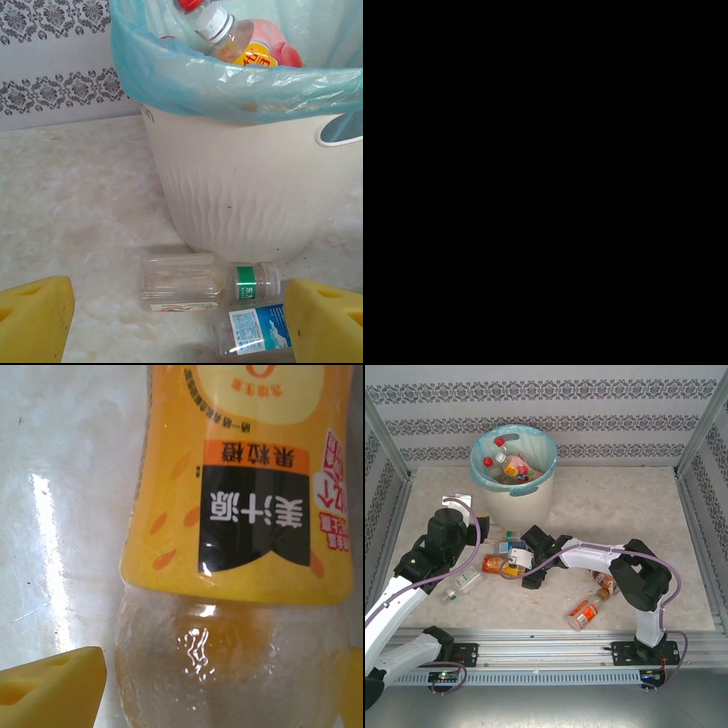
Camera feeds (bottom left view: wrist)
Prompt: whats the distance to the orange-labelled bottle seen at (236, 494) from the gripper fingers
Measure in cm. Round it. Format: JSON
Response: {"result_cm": 5}

